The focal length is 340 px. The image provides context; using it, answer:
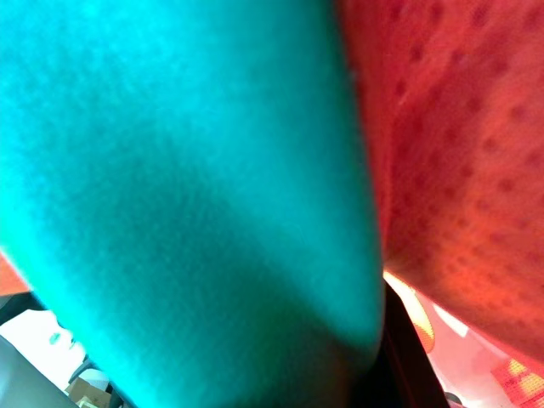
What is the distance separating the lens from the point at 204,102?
0.149ft

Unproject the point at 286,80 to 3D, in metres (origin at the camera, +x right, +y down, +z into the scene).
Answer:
(0.003, -0.017, 0.046)

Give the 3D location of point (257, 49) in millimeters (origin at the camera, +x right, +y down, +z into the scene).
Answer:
(-1, -20, 44)

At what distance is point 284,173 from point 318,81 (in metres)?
0.01

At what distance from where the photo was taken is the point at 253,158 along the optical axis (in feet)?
0.16

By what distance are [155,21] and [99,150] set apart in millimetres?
18

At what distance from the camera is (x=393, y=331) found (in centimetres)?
6.4

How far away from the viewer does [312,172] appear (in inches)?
2.02

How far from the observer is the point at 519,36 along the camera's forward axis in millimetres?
54

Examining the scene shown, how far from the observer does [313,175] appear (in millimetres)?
52

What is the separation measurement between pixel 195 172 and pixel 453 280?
0.07 metres

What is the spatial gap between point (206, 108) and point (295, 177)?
0.054 feet

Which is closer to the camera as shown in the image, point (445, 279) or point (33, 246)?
point (33, 246)

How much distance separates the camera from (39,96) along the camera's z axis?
41 mm

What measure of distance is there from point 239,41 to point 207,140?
1.4cm

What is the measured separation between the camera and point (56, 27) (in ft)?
0.13

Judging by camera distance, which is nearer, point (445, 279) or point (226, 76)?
point (226, 76)

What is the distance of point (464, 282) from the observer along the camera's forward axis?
0.08 m

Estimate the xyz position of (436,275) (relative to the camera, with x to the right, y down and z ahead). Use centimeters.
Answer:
(4.1, 1.8, 8.1)
